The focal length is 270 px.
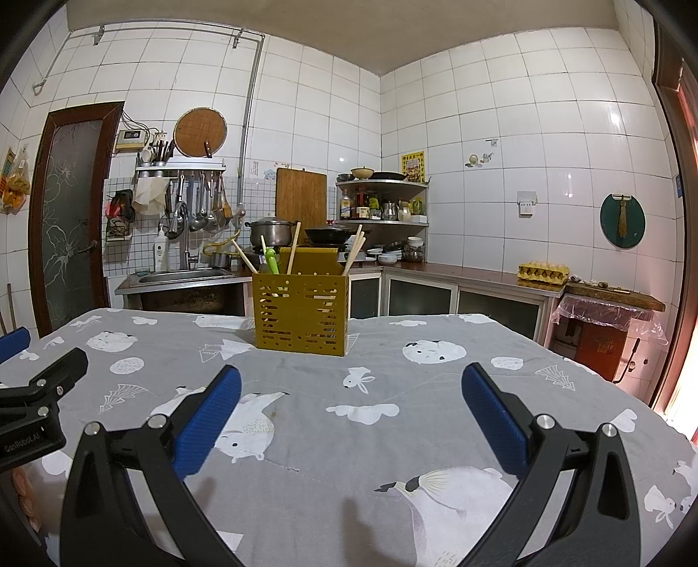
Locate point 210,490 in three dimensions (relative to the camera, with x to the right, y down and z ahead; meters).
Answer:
(-0.108, 0.159, 0.143)

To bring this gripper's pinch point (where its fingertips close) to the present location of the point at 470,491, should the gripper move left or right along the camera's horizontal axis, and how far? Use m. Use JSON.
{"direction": "right", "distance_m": 0.094}

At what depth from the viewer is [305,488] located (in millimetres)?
164

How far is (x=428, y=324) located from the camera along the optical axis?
557 millimetres

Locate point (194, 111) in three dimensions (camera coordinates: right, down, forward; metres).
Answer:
(-1.015, -1.138, 1.257)

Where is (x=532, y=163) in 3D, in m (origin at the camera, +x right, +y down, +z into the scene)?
(1.213, -0.819, 1.345)

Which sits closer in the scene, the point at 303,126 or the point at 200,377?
the point at 200,377

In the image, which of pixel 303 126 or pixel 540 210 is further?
pixel 303 126

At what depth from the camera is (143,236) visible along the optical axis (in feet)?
4.102

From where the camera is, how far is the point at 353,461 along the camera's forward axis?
7.76 inches

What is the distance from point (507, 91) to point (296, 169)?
1.730 meters

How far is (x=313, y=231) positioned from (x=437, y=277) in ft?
2.623

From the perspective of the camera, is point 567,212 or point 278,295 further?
point 567,212

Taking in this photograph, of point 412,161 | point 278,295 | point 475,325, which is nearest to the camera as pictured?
point 278,295

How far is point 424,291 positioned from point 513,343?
1.083m

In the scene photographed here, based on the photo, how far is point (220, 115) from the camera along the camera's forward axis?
1382mm

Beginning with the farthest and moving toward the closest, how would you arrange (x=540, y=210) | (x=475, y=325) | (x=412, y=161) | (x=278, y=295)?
(x=412, y=161), (x=540, y=210), (x=475, y=325), (x=278, y=295)

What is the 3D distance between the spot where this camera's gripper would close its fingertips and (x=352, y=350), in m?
0.313

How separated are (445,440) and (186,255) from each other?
5.227 ft

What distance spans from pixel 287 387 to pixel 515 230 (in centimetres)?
178.0

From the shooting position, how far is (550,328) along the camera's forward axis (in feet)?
3.238

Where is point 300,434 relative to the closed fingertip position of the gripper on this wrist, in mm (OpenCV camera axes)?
(-49, 107, 101)

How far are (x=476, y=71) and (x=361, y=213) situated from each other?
5.213ft

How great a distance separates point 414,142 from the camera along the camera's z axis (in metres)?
2.064

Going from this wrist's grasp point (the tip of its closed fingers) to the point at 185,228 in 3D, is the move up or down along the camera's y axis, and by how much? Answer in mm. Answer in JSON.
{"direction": "up", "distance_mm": 375}

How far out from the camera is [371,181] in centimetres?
195.6

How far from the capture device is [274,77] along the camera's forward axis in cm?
156.2
